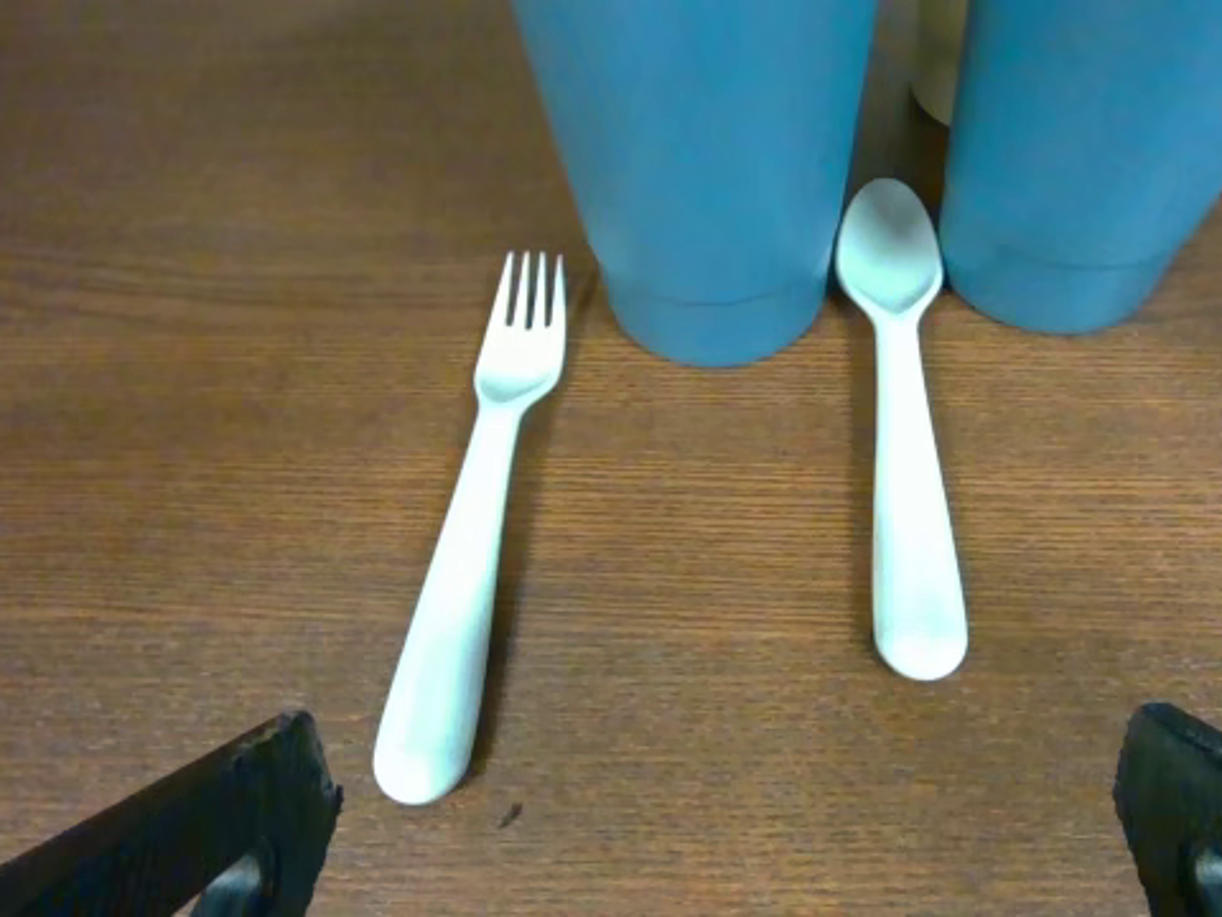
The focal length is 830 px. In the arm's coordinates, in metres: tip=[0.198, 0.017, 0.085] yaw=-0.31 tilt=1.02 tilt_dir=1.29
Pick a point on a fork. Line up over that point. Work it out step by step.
Fork: at (434, 704)
Going straight down, the gripper lands at: (745, 859)
Gap right in the image ≈ -0.071 m
Gap up in the image ≈ 0.031 m
Image right, in the arm's axes = (cos(yaw), sin(yaw)) = (cos(-0.31), sin(-0.31)) = (0.952, -0.305)
Image up, in the arm's axes = (-sin(yaw), cos(yaw)) = (0.305, 0.952)
Move = gap right × image right + gap up × image up = -0.071 × (0.952, -0.305) + 0.031 × (0.305, 0.952) = (-0.058, 0.051) m
Goal = tip + move = (0.198, 0.017) + (-0.058, 0.051) = (0.140, 0.068) m
Distance to move = √((-0.058)² + 0.051²) = 0.077 m
Lined up before the move (within 0.02 m)? 0.077 ≥ 0.02, so no
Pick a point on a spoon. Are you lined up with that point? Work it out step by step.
Spoon: at (887, 258)
Going straight down, the gripper lands at: (745, 859)
Gap right in the image ≈ 0.044 m
Gap up in the image ≈ 0.168 m
Image right, in the arm's axes = (cos(yaw), sin(yaw)) = (cos(-0.31), sin(-0.31)) = (0.952, -0.305)
Image up, in the arm's axes = (-sin(yaw), cos(yaw)) = (0.305, 0.952)
Move = gap right × image right + gap up × image up = 0.044 × (0.952, -0.305) + 0.168 × (0.305, 0.952) = (0.093, 0.147) m
Goal = tip + move = (0.198, 0.017) + (0.093, 0.147) = (0.291, 0.164) m
Distance to move = √(0.093² + 0.147²) = 0.174 m
Lined up (within 0.02 m)? 0.174 ≥ 0.02, so no
